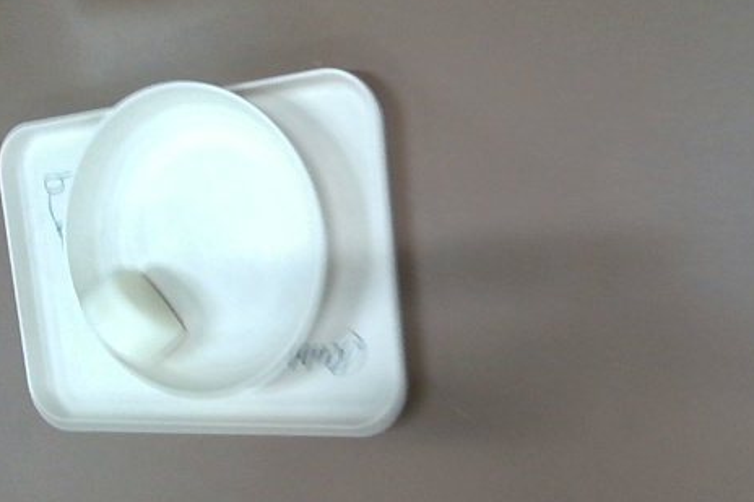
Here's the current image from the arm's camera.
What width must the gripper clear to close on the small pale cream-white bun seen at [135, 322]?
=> 64 mm
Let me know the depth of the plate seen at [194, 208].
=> 415 mm
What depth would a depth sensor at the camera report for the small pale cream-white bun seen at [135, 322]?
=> 415 mm
